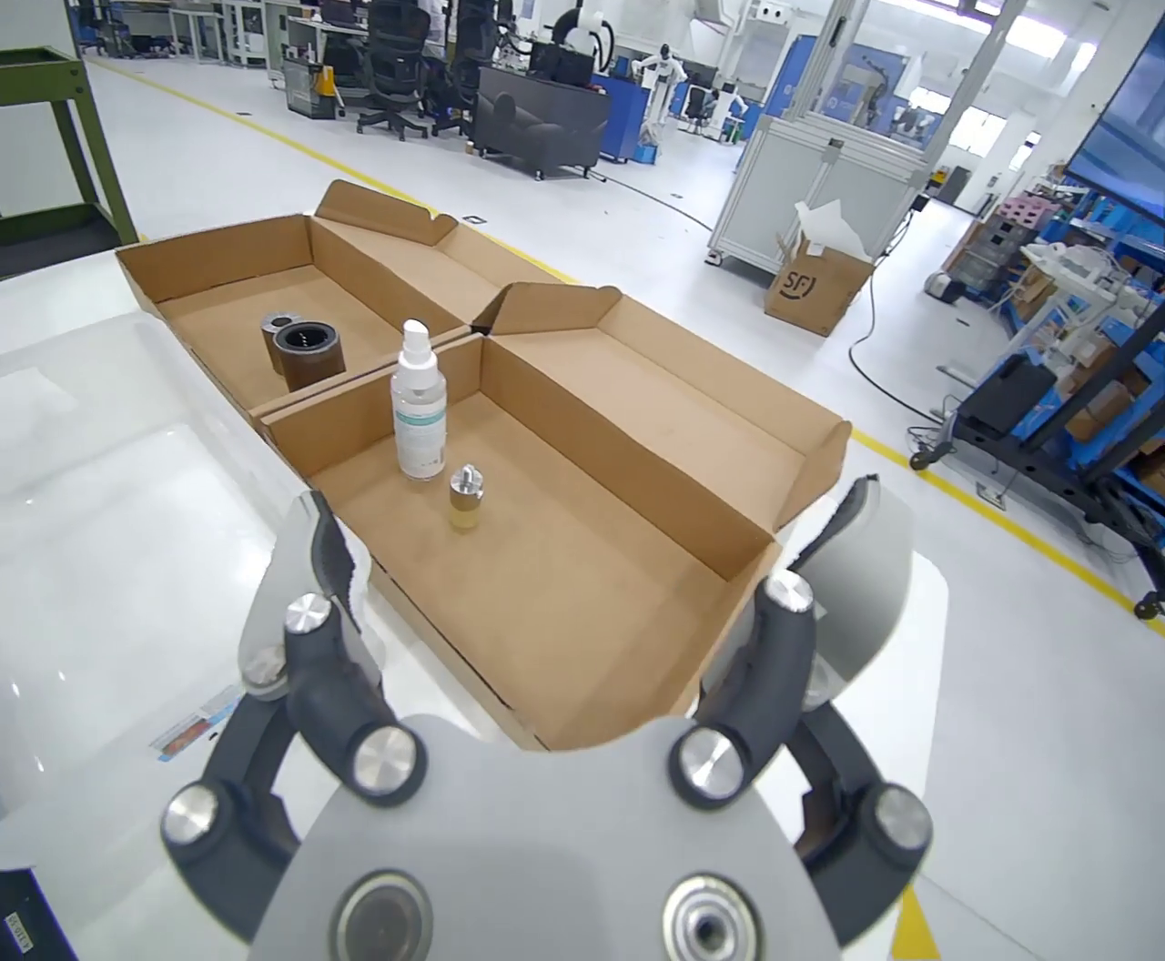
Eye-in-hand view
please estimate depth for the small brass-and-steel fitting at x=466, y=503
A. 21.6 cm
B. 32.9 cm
B
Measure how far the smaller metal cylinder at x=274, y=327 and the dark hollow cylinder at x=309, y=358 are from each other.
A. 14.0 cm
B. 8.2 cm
B
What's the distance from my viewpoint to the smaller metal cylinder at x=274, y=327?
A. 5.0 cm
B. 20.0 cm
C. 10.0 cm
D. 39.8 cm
D
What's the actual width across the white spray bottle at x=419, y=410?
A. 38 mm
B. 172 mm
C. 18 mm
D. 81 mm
A
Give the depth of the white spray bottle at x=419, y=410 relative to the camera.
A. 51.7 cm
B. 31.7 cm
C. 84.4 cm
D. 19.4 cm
B
